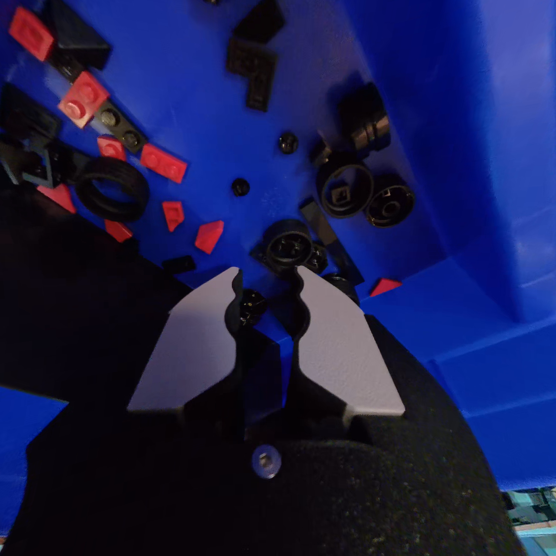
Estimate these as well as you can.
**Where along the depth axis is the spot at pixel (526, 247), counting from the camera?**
Approx. 8.4 centimeters

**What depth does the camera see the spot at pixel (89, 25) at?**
Approx. 7.6 centimeters

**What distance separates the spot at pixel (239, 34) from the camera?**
Approx. 8.0 centimeters

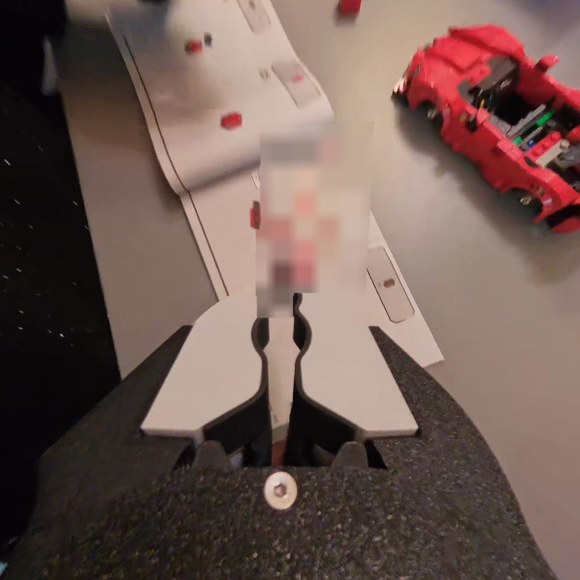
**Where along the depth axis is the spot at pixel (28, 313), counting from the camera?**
Approx. 18.1 centimeters

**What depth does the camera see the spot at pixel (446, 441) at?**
Approx. 6.1 centimeters

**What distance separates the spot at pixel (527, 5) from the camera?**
Approx. 23.0 centimeters

